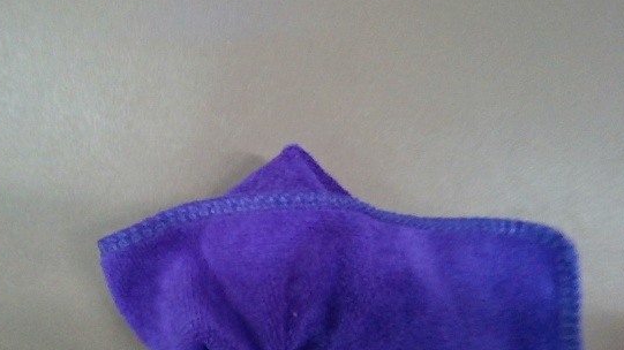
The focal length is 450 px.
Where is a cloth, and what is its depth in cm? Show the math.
Location: (427, 329)
Edges: (132, 327), (578, 306)
Apparent size = √((578 - 132)² + (327 - 306)²) = 446 px
Actual size ≈ 15.3 cm
Depth = focal length × actual size / apparent size = 450 × 15.3 / 446 = 15.4 cm
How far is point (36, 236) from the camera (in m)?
0.162
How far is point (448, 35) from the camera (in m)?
0.167
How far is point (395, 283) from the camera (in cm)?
15.5
